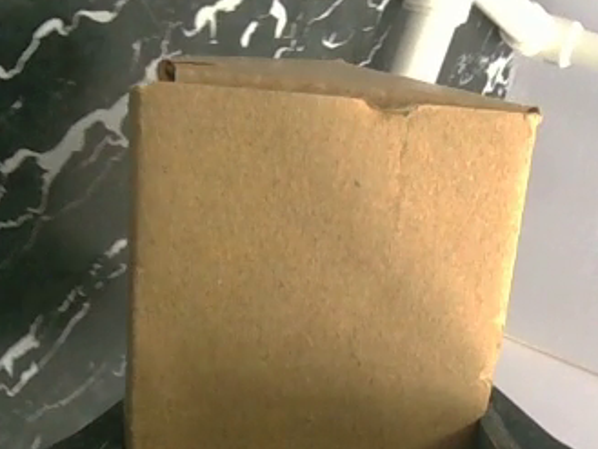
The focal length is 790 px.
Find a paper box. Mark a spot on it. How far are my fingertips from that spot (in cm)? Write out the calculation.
Where the fingertips would meet: at (317, 390), depth ~ 14.9 cm
Paper box: at (328, 180), depth ~ 9.8 cm
Ahead = object depth - fingertip depth = 9.8 - 14.9 = -5.1 cm
Right of the fingertips ~ 0.4 cm
Down from the fingertips ~ -3.2 cm
Distance = sqrt(ahead**2 + right**2 + down**2) = sqrt((-5.1)**2 + 0.4**2 + (-3.2)**2) = 6.0 cm
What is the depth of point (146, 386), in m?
0.101
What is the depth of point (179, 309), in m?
0.099
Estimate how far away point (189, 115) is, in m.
0.091
